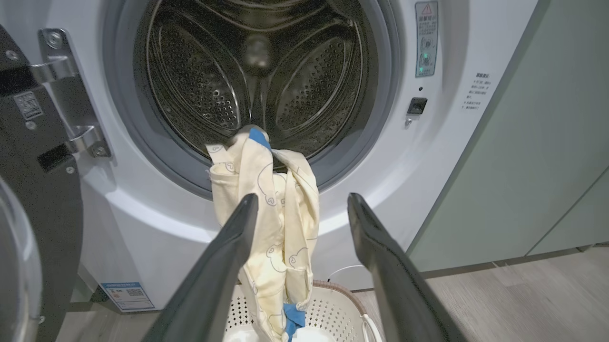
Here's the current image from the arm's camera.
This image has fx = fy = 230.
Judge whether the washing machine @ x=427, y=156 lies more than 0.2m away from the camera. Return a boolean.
true
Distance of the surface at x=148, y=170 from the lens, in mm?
310
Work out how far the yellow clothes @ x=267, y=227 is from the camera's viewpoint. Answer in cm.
35.9
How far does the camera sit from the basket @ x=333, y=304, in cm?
45.1
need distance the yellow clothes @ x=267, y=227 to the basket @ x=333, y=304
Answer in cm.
23.0
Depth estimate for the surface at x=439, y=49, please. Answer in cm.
26.8
